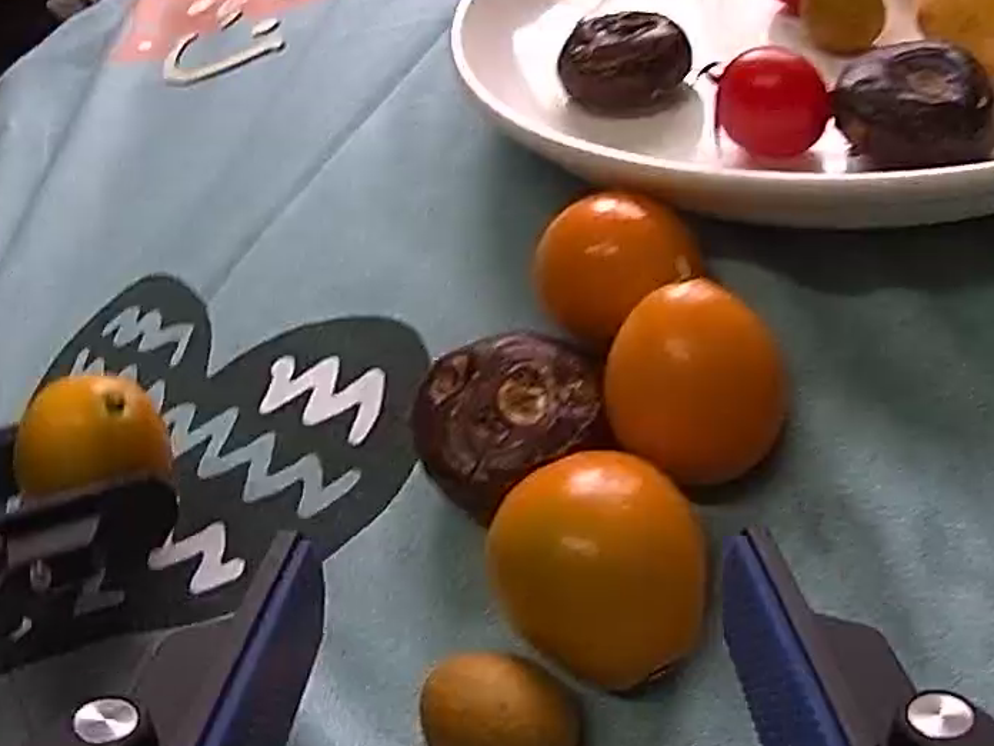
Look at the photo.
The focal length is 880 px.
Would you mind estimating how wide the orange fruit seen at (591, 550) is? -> About 35 millimetres
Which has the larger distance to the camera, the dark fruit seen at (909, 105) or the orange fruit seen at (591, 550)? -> The dark fruit
